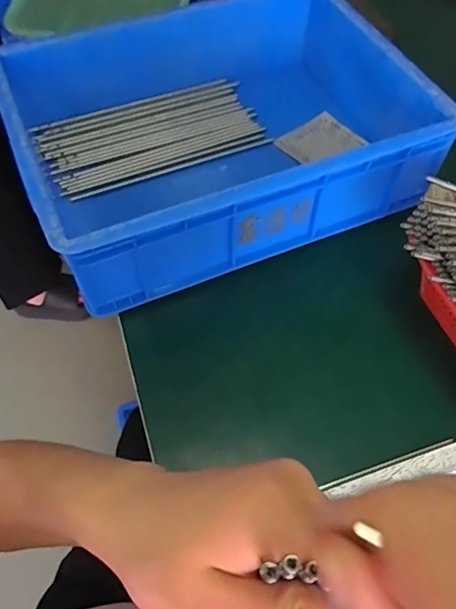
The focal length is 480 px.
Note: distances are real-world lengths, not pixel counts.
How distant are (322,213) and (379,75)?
0.183 m

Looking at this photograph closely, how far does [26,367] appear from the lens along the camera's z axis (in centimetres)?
123.1

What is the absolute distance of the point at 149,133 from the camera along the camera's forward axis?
0.608 metres

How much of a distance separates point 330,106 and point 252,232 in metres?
0.270

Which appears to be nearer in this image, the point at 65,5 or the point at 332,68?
the point at 332,68

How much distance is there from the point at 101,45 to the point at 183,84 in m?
0.111

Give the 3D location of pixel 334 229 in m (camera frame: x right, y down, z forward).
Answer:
(0.118, -0.082, 0.533)

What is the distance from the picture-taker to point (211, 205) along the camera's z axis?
42.1cm

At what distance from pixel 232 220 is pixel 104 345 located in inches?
35.96

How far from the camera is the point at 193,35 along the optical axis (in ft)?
1.926

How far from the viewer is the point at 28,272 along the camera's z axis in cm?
132.9

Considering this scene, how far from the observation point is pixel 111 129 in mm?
600

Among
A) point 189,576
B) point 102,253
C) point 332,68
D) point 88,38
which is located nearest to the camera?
point 189,576

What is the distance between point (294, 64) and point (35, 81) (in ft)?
1.068

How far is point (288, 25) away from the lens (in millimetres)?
620

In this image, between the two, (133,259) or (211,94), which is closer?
(133,259)

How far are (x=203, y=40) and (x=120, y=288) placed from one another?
13.37 inches

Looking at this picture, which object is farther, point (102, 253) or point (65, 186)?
point (65, 186)

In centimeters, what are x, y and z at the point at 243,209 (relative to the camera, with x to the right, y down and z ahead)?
(1.4, -8.6, 44.2)

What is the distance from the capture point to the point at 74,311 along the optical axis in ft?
4.151

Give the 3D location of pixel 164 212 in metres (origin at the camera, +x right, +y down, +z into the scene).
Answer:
(-0.052, -0.075, 0.408)

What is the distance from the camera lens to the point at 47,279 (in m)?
1.374

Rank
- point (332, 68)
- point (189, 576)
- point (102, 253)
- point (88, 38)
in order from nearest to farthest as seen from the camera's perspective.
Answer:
point (189, 576), point (102, 253), point (88, 38), point (332, 68)
